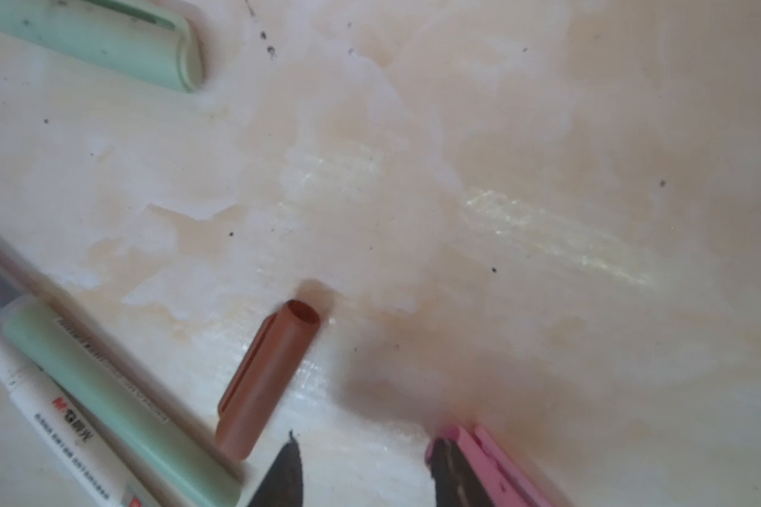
Tallying items from right to left across the image, does the brown cap at <268, 382> get tallied before the pink cap at <528, 501>?
Answer: no
If the brown cap at <268, 382> and the pink cap at <528, 501> swapped places, which one would move leftward in the picture, the pink cap at <528, 501> or the brown cap at <268, 382>?
Answer: the pink cap
Starting a slow upward pan at the bottom of the picture, which would a viewer see before the other: the brown cap at <268, 382> or the pink cap at <528, 501>?
Answer: the pink cap
